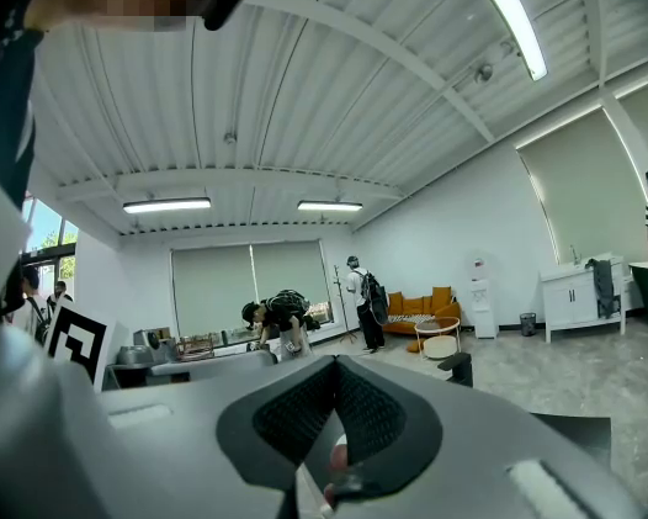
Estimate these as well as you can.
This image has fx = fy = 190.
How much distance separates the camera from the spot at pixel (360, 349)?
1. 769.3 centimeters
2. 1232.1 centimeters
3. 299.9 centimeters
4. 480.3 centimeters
3.
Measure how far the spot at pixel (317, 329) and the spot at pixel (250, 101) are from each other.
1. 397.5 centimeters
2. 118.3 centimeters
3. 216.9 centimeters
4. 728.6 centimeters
1.
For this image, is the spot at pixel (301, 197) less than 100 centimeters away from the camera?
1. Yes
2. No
2.
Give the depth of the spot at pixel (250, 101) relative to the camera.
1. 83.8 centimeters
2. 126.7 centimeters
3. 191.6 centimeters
2.
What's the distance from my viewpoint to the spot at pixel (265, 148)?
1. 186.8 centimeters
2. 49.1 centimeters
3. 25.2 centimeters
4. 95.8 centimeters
1.
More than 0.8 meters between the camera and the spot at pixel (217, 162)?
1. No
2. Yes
2.
